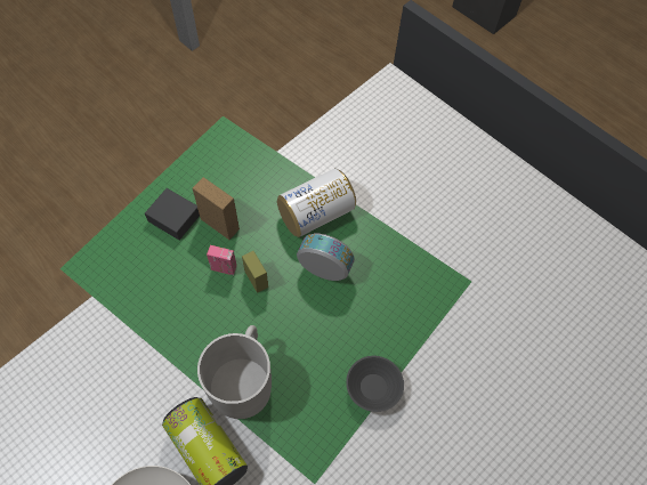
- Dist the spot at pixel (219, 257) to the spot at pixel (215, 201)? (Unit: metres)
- 0.085 m
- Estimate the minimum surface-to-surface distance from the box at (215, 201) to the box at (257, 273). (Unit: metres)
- 0.063 m
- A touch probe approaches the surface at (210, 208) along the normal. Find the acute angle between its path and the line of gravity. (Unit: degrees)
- 89°
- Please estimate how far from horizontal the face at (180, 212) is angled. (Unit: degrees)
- 0°
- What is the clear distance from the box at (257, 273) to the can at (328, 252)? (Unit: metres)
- 0.056 m
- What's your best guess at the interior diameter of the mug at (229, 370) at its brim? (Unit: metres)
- 0.091 m
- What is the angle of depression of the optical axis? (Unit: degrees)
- 62°
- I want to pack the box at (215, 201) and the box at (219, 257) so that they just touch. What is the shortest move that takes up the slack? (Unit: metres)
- 0.042 m
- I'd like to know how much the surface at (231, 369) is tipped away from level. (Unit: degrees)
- 1°
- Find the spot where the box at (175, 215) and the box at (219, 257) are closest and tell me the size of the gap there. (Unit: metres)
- 0.071 m
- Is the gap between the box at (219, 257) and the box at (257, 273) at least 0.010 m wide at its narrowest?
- yes
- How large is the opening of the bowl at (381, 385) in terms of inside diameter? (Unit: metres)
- 0.078 m
